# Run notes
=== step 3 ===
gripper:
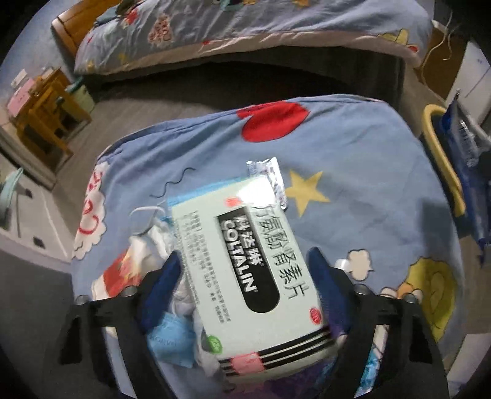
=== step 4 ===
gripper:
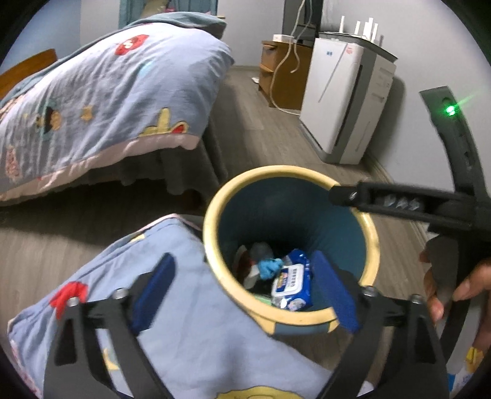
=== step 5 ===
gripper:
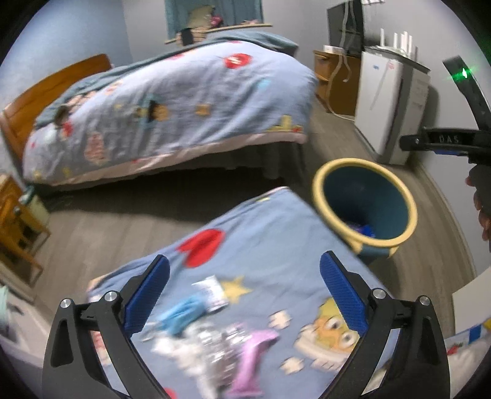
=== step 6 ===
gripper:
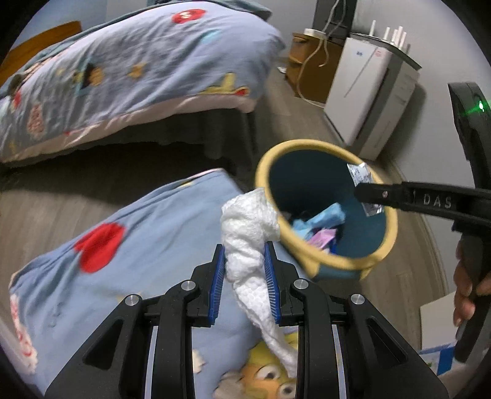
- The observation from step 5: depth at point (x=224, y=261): 32 centimeters
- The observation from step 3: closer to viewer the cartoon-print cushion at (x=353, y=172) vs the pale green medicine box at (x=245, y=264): the pale green medicine box
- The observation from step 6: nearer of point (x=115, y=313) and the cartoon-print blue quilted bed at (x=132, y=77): point (x=115, y=313)
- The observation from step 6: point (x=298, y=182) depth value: 40 centimeters
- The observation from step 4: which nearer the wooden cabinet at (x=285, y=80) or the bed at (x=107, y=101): the bed
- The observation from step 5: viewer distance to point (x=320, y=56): 110 centimeters
